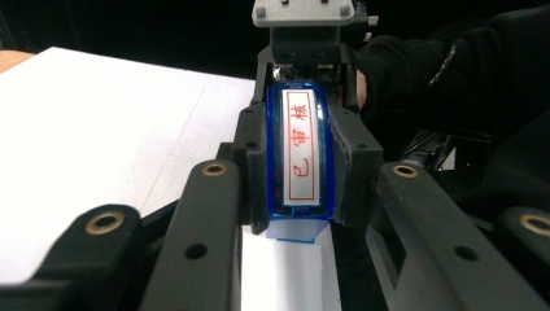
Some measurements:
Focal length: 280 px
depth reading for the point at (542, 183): 25 centimeters
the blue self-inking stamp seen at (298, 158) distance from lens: 10 centimeters
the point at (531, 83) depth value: 30 centimeters
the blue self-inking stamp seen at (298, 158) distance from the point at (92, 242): 6 centimeters
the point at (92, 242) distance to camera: 6 centimeters
